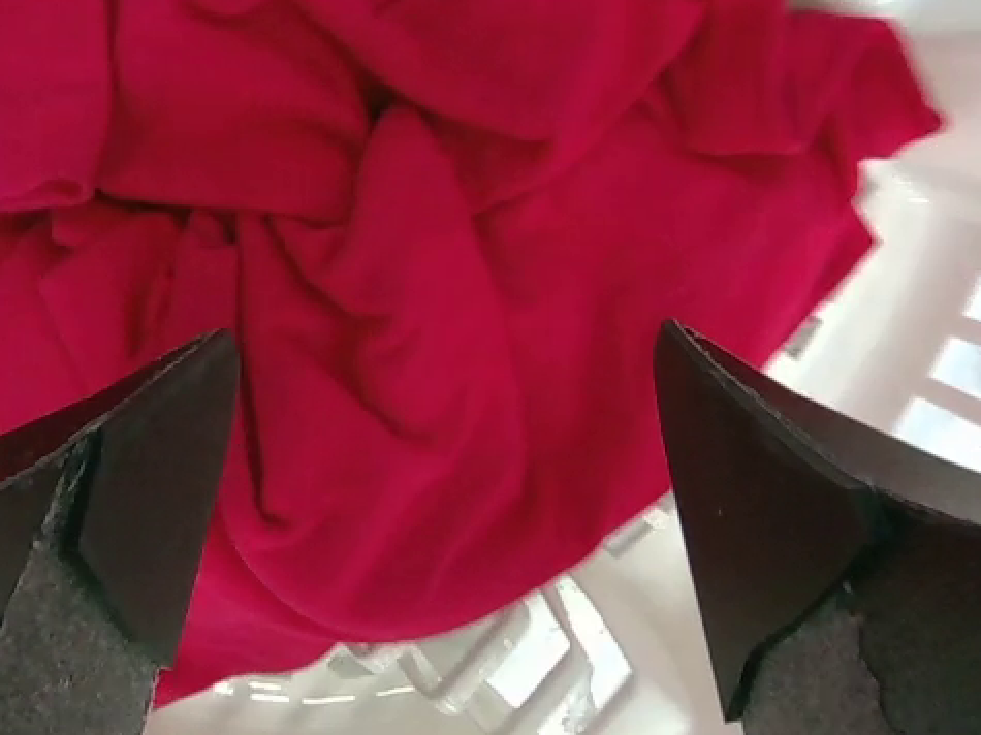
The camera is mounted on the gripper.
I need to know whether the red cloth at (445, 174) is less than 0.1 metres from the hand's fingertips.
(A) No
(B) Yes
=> B
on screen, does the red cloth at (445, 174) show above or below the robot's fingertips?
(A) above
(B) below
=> A
